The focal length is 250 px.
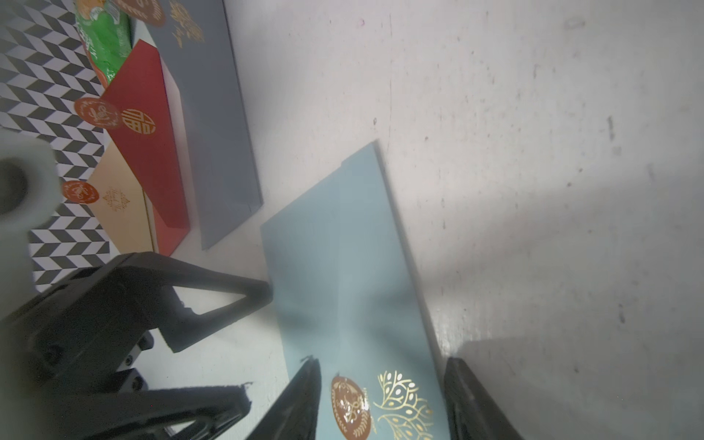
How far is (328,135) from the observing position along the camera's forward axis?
0.130m

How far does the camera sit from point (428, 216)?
0.099 metres

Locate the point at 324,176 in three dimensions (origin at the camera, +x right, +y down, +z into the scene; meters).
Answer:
(-0.024, -0.027, 0.132)

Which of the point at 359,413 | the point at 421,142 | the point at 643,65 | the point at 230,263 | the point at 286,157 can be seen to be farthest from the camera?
the point at 230,263

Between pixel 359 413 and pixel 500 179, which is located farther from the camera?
pixel 359 413

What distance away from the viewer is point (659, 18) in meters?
0.062

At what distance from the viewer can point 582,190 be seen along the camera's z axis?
2.81 inches

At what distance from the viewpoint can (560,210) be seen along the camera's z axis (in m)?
0.074

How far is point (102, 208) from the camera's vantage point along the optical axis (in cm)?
30.0

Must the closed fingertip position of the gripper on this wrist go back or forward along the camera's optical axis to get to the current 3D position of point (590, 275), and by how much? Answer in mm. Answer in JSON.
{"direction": "back", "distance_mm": 25}

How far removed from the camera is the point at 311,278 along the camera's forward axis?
140mm

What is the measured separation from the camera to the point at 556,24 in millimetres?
74

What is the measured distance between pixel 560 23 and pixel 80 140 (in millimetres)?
797

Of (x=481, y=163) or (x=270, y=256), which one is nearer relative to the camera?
(x=481, y=163)

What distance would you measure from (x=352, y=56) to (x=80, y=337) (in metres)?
0.184

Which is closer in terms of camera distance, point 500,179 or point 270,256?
point 500,179

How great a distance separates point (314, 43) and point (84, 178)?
676mm

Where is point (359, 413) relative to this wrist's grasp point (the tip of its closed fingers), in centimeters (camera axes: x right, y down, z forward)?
(-0.6, 3.4, 2.6)

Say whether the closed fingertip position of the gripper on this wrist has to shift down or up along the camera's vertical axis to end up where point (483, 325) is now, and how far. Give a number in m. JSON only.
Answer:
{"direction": "up", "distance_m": 0.019}

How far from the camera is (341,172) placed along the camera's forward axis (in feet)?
0.410

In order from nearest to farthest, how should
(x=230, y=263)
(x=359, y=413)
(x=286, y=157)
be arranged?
1. (x=359, y=413)
2. (x=286, y=157)
3. (x=230, y=263)

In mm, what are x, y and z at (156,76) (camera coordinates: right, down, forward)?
(-241, -161, 276)

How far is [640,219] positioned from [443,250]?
0.177 ft

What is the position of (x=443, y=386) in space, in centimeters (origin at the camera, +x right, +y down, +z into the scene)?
(2.8, 5.6, 9.4)

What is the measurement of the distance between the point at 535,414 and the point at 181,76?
237 mm

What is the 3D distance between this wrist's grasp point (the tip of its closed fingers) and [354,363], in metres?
0.031

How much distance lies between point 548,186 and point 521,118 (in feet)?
0.074
